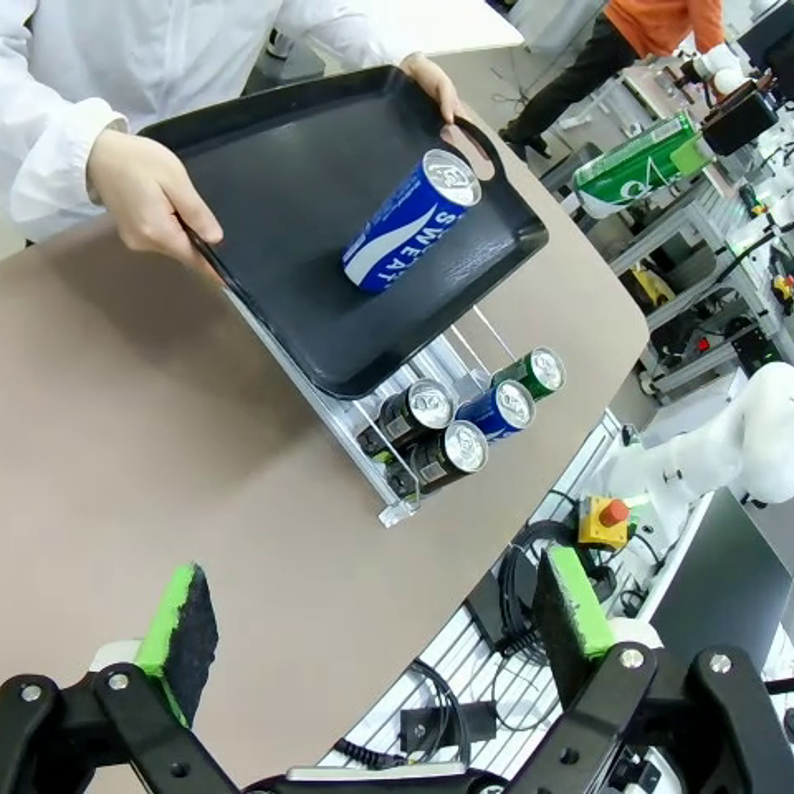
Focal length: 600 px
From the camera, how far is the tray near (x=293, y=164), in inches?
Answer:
22.6
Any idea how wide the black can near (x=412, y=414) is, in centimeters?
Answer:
4.9
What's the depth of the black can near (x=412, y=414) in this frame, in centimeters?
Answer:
54.8
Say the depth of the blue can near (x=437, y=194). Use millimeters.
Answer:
453
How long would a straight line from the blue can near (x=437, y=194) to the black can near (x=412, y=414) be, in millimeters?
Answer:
201
